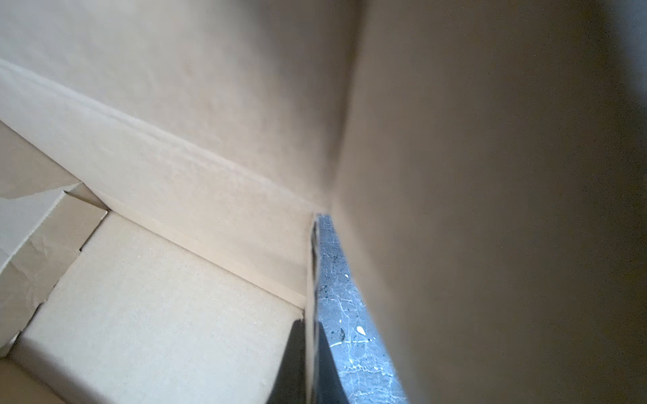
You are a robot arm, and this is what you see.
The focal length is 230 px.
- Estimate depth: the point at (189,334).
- 22.4 cm.
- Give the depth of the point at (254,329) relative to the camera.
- 22.8 cm.
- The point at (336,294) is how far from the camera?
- 23.7 cm.
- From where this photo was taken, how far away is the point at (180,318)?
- 22.8 cm.
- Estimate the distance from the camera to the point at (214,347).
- 22.0 cm.
